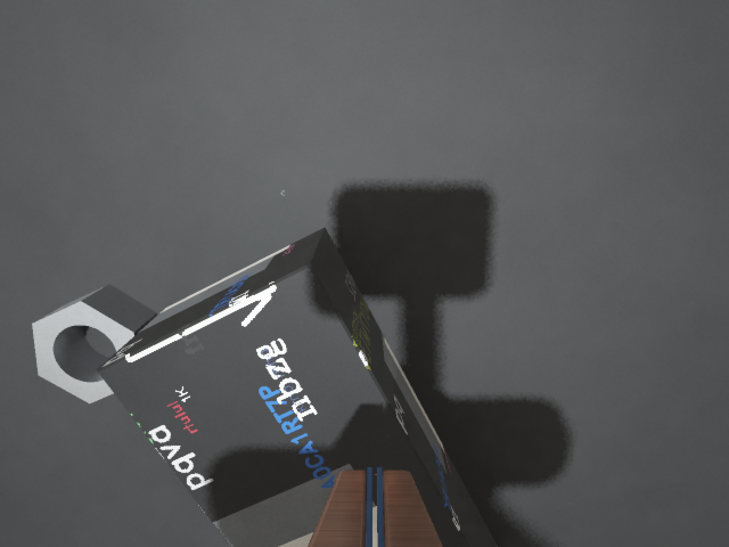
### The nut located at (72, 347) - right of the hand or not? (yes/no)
No.

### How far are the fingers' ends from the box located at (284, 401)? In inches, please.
2.1 inches.

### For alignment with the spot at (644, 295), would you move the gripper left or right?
Right.

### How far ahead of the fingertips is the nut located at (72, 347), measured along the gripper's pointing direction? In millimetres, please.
88 millimetres.

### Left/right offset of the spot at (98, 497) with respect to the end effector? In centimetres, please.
13.4 centimetres left.

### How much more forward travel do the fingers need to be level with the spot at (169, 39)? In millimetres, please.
95 millimetres.

